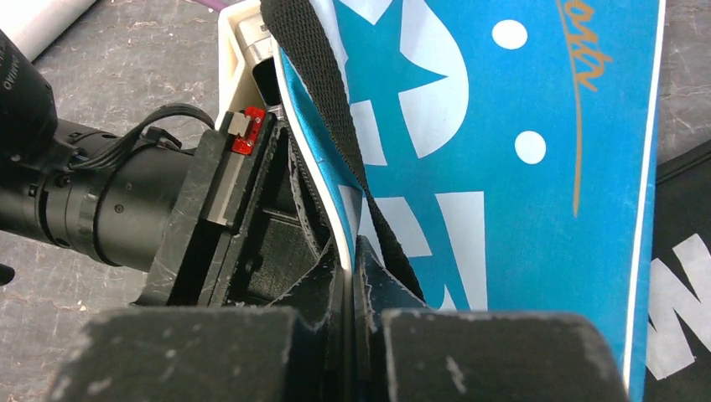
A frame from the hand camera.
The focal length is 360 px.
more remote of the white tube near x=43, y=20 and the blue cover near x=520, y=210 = white tube
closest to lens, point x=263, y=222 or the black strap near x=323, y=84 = black strap near x=323, y=84
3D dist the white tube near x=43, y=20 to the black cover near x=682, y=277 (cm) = 65.5
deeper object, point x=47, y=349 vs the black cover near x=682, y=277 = point x=47, y=349
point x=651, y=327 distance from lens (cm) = 19.8
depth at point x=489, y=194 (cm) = 19.3
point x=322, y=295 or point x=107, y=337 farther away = point x=322, y=295
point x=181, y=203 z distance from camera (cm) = 13.5
